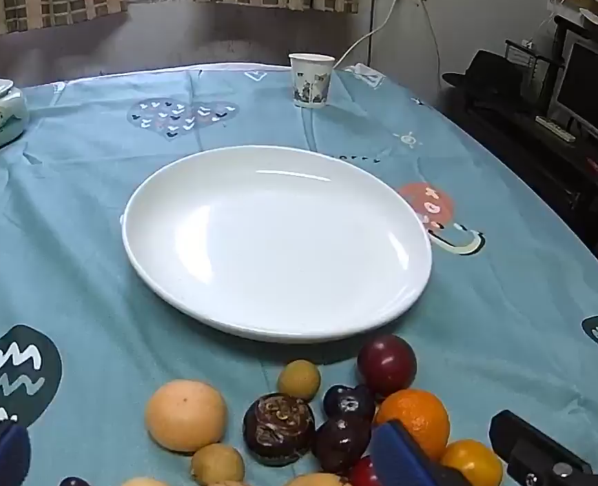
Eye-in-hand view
Quick one: depth of the surface at 231,353? Answer: The distance between the lens and the surface at 231,353 is 271 mm.
How much distance lies between the surface at 231,353 and the surface at 275,98, point to point? Answer: Going straight from the surface at 231,353 to the surface at 275,98 covers 502 mm.
Depth of the surface at 348,259 from the viewer? Answer: Measured from the camera, the surface at 348,259 is 362 mm away.
From the camera's viewpoint, is the surface at 151,254 closer in than the surface at 21,347? Answer: no
In the actual world, the surface at 151,254 is how far from the surface at 134,187? Answer: The direct distance between the surface at 151,254 and the surface at 134,187 works out to 135 mm.
Work out whether the surface at 413,34 or the surface at 275,98 is the more distant one. Answer: Of the surface at 413,34 and the surface at 275,98, the more remote from the camera is the surface at 413,34.
